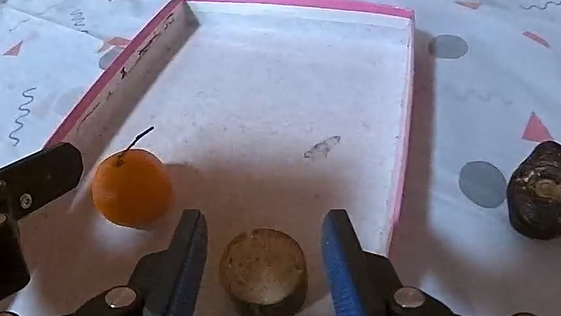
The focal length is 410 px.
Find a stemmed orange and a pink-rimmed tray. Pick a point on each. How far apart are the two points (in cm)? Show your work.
Stemmed orange: pixel (131, 187), depth: about 18.3 cm
Pink-rimmed tray: pixel (406, 114), depth: about 20.2 cm
Gap across the image: about 14.1 cm
Depth gap = 20.2 - 18.3 = 1.9 cm
Distance = sqrt(gap across the image^2 + depth gap^2) = sqrt(14.1^2 + 1.9^2) = 14.2 cm
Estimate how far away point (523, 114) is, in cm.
22.8
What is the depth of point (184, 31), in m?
0.327
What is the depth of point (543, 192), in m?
0.165
